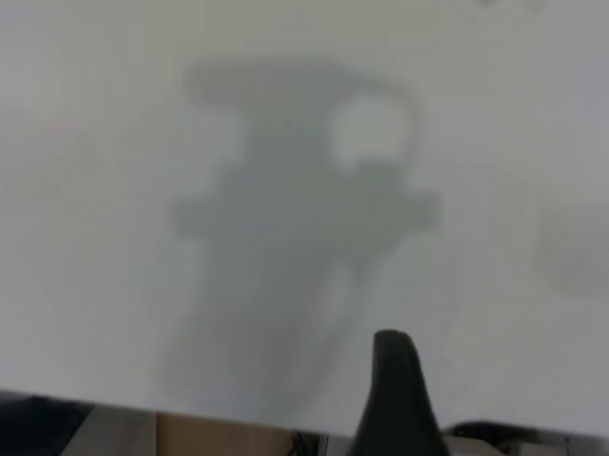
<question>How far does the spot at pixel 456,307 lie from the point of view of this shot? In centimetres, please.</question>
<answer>Looks like 37.7 centimetres.</answer>
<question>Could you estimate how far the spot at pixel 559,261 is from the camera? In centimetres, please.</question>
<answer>Approximately 37.3 centimetres.</answer>
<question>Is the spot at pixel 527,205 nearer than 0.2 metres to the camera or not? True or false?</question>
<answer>false</answer>
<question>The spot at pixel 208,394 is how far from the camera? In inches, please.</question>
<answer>The spot at pixel 208,394 sits about 15.2 inches away.</answer>
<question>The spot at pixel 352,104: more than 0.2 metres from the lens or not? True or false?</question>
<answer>true</answer>
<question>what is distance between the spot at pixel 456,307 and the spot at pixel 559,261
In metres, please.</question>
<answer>Roughly 0.070 metres in a straight line.</answer>
